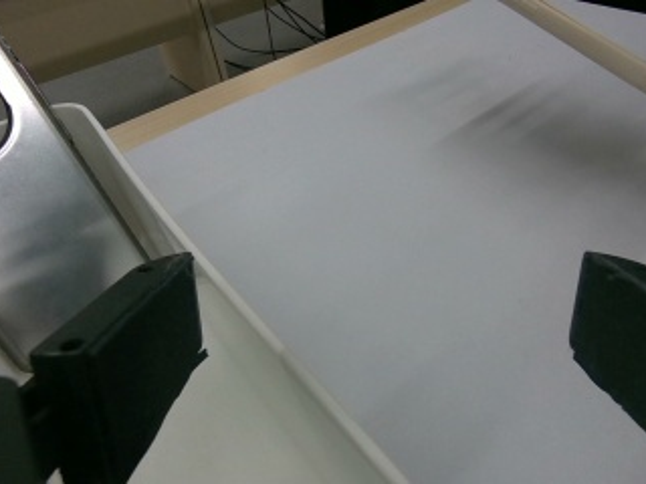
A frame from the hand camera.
Estimate how far from the lens the plate at pixel 15,212 is.
About 227 millimetres.
Work out how far the surface at 114,337 is from the camera's viewpoint.
The camera is 68 millimetres from the surface at 114,337.
Is the surface at 374,283 more distant from the camera than 440 millimetres?
No.
For this image, is the camera closer to the cream tray at pixel 608,51 or not, when compared with the surface at 285,126?
Yes.
Which has more distance from the camera: the surface at 435,355 or the surface at 87,406?
The farther one is the surface at 435,355.
The surface at 540,390 vs the surface at 110,450: how much deeper into the scene is the first?
That's about 130 millimetres.
Say how far the plate at pixel 15,212 is from the cream tray at pixel 608,51.
They're about 324 millimetres apart.
How long would a straight line from the surface at 435,355 to the surface at 87,406 be?
Just about 181 millimetres.
